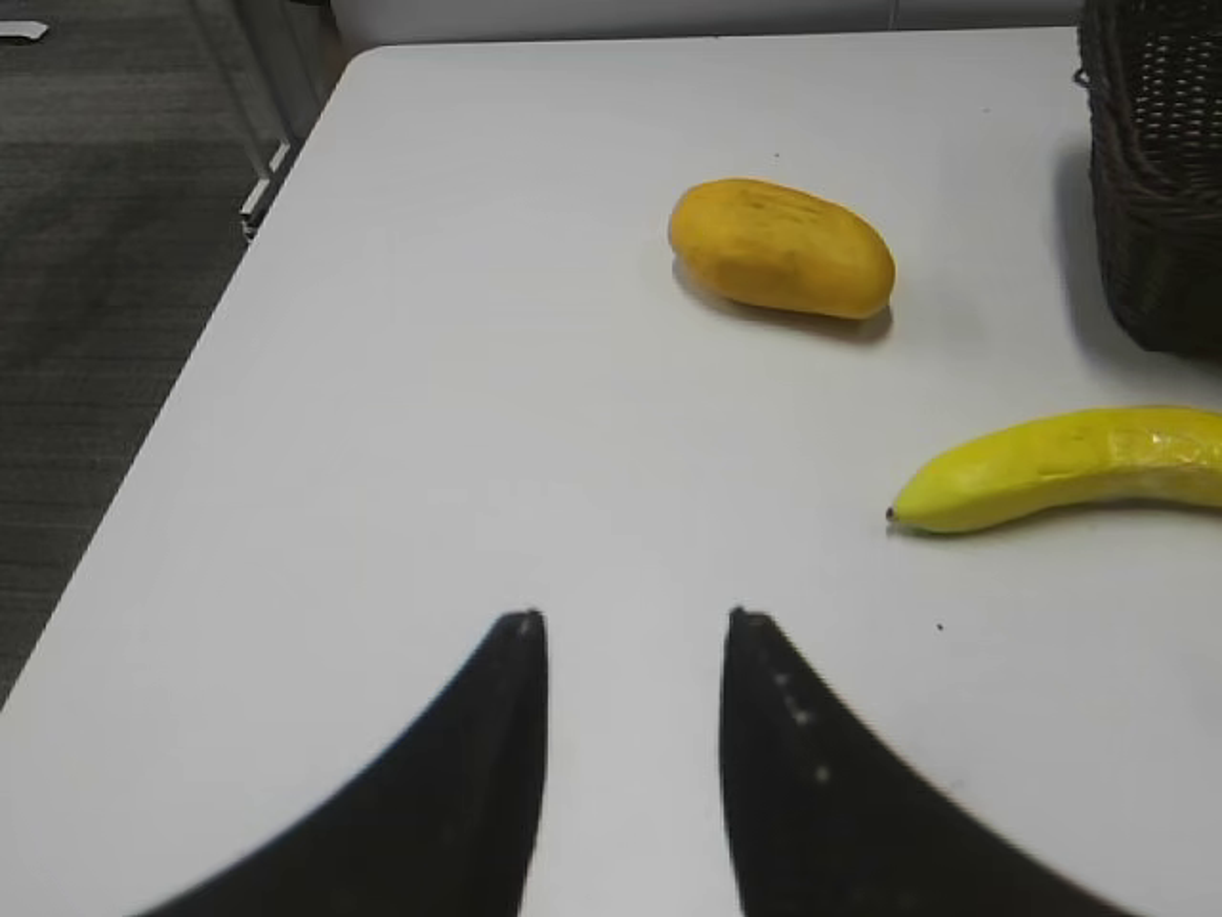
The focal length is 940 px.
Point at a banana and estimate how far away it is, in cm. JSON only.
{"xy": [1070, 465], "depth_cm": 34.8}
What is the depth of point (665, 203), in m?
0.503
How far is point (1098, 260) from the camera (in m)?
0.456
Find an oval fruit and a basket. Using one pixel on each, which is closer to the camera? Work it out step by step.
Oval fruit: at (781, 251), depth ≈ 41.2 cm
Basket: at (1156, 172), depth ≈ 35.6 cm
Comparison: 35.6 < 41.2
Answer: basket
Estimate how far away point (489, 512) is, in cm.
38.7
